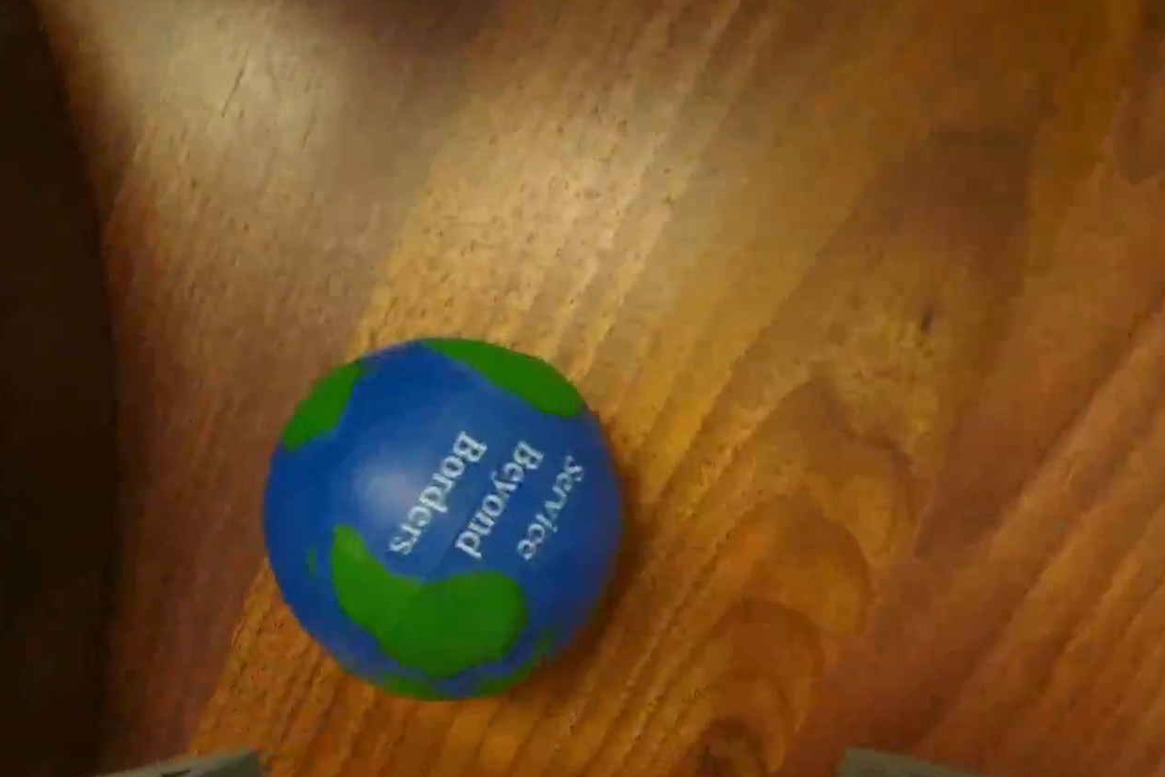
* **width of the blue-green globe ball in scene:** 0.06 m
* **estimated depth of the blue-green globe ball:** 0.14 m
